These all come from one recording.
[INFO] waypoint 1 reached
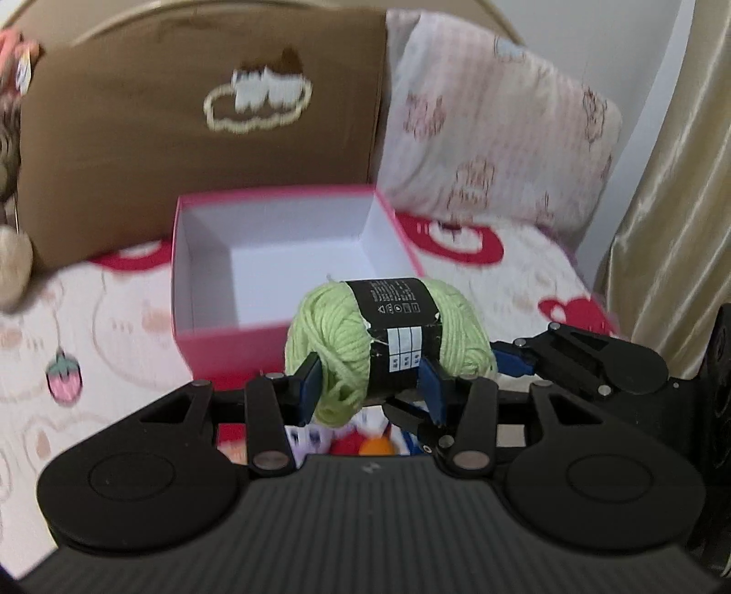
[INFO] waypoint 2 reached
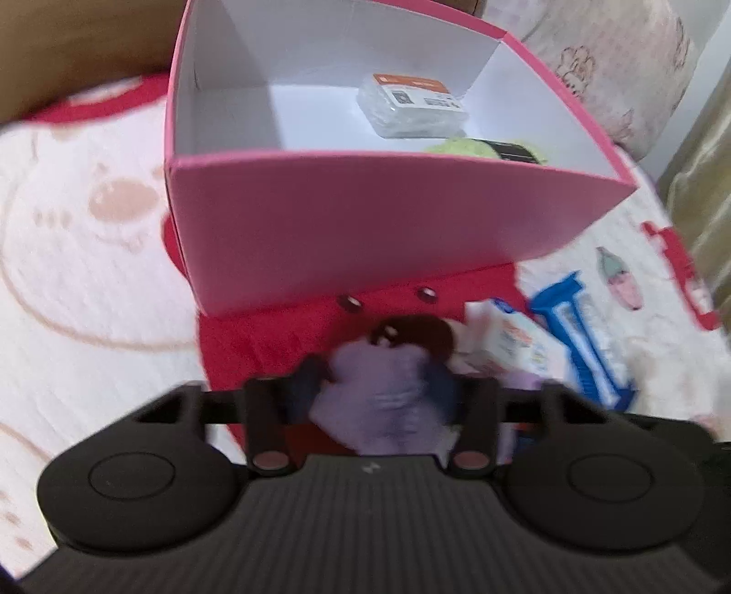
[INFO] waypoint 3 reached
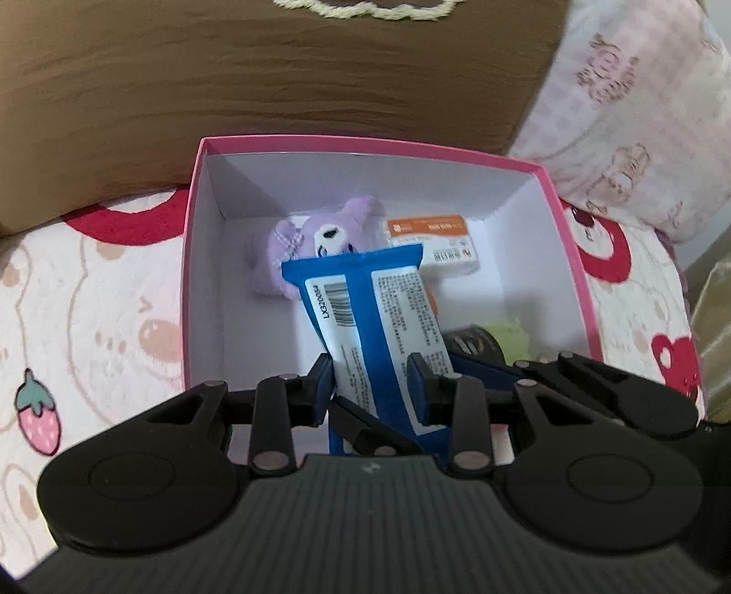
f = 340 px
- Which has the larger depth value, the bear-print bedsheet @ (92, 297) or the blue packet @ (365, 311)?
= bear-print bedsheet
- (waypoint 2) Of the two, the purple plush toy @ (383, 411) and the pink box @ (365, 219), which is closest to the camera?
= pink box
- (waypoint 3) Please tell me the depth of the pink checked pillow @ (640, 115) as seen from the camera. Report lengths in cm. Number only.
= 28.5
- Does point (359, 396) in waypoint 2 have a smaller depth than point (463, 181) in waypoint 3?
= yes
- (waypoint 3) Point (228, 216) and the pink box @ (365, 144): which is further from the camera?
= point (228, 216)
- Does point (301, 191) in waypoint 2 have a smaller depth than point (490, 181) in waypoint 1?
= yes
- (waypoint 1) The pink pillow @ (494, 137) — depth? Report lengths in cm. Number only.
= 57.0
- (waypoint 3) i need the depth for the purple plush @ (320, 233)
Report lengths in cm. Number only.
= 26.4
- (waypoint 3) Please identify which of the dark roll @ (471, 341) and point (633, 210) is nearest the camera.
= dark roll @ (471, 341)
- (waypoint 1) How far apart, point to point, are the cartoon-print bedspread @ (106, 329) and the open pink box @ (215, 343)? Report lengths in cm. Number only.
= 21.3
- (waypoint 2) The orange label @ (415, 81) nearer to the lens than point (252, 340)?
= no
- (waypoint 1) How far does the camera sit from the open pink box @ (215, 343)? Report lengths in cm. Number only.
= 30.5
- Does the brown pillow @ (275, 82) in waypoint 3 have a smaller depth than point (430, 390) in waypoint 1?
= no
